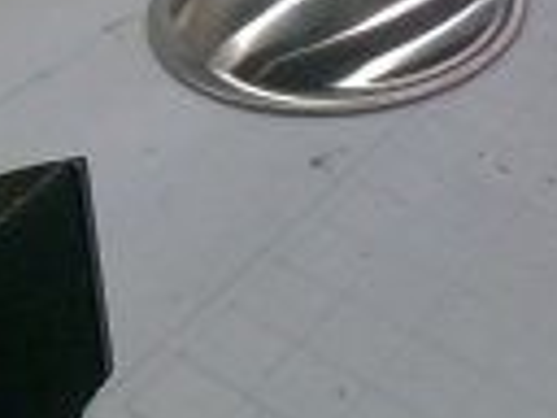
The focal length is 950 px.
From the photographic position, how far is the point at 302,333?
26.0 centimetres

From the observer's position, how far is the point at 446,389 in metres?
0.240

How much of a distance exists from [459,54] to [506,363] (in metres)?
0.134

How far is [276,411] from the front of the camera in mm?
244

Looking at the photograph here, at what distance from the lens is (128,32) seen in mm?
378

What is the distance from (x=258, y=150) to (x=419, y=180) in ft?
0.181

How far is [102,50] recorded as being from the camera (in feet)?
1.212

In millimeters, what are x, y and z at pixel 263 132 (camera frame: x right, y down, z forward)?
(-4, -26, 323)

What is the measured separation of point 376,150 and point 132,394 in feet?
0.359

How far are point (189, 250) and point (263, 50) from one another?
0.305ft

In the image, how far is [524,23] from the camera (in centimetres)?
35.0

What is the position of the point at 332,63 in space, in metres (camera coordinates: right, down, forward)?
(0.020, -0.052, 0.337)

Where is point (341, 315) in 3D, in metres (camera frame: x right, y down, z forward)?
(0.018, 0.029, 0.262)

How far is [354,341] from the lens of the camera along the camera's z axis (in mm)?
255

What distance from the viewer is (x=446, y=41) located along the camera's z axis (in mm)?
341

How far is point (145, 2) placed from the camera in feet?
1.286

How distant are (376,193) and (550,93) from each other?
0.077 metres
